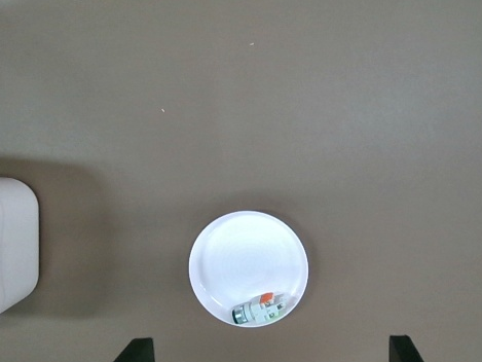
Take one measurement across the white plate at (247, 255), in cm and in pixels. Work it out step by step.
Actual size ≈ 18.2 cm
Edge pixels: (189, 269), (307, 269)
Size in the image = 307 − 189 = 118 px
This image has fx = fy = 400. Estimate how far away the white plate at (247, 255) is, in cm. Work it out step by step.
Depth = focal length × actual size ÷ size in the image = 400 × 18.2 ÷ 118 = 61.7 cm
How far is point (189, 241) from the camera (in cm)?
62.6
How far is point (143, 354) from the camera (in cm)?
13.8
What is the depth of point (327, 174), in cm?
60.8
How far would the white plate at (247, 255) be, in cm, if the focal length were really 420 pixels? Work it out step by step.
Depth = focal length × actual size ÷ size in the image = 420 × 18.2 ÷ 118 = 64.8 cm
